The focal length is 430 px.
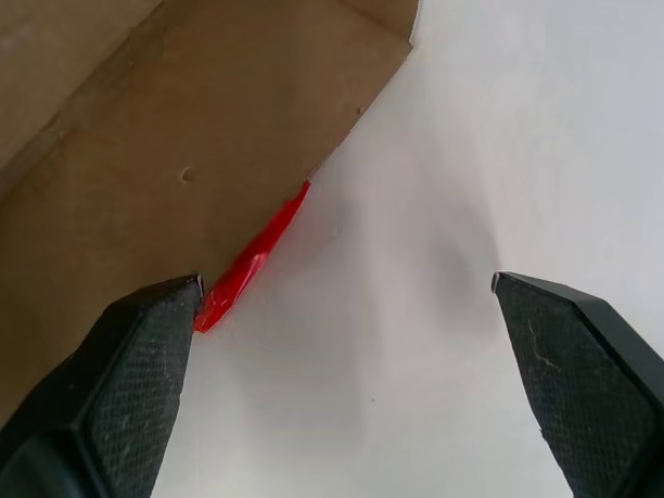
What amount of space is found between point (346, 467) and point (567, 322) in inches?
2.70

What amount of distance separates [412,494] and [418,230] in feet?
0.231

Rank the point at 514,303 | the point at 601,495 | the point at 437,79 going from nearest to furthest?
the point at 601,495 < the point at 514,303 < the point at 437,79

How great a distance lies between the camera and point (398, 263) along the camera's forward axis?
0.122m

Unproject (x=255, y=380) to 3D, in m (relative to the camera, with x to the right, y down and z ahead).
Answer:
(-0.020, 0.034, 0.112)

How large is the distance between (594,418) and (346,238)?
7.4 centimetres

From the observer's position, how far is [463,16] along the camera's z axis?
0.467 feet

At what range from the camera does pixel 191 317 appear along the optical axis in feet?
0.303

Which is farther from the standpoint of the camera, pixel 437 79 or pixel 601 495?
pixel 437 79

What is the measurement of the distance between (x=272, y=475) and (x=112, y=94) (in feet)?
0.389

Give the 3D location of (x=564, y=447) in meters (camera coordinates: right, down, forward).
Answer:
(0.040, 0.034, 0.073)

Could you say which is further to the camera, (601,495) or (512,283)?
(512,283)

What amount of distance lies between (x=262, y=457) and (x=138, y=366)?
56 mm

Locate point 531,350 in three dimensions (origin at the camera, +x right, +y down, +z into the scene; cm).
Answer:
(4.0, 2.0, 8.5)

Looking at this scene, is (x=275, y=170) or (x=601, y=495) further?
(x=275, y=170)

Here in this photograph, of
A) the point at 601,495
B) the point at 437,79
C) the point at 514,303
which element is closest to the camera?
the point at 601,495

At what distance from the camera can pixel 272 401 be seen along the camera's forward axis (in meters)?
0.112

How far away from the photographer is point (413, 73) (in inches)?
5.39

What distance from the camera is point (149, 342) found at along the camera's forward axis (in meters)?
0.071

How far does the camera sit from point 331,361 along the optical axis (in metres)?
0.116

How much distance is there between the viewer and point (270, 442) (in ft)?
0.361

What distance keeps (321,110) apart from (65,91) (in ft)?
0.240

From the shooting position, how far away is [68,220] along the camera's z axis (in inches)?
4.55
